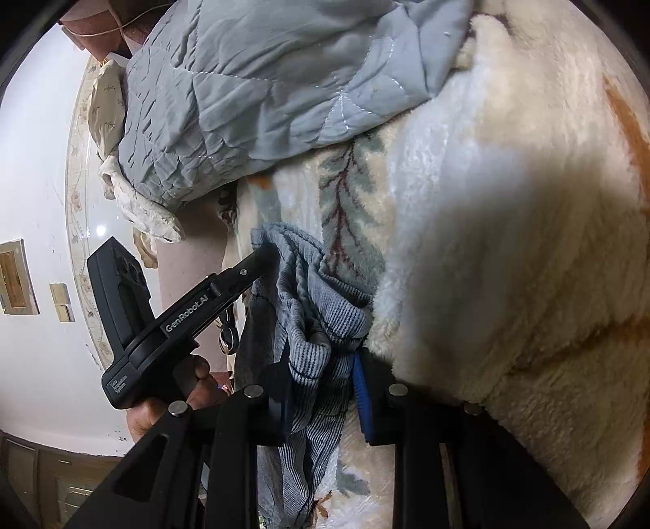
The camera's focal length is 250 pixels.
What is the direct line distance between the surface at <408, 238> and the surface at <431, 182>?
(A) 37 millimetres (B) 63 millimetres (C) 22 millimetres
C
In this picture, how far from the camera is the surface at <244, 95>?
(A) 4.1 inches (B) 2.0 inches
A
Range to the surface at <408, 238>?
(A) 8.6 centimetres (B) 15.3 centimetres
A
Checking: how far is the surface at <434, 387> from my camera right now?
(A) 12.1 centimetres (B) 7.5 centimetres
B
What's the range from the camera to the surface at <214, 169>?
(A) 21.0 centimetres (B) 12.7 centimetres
A
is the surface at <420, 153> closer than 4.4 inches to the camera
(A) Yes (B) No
A
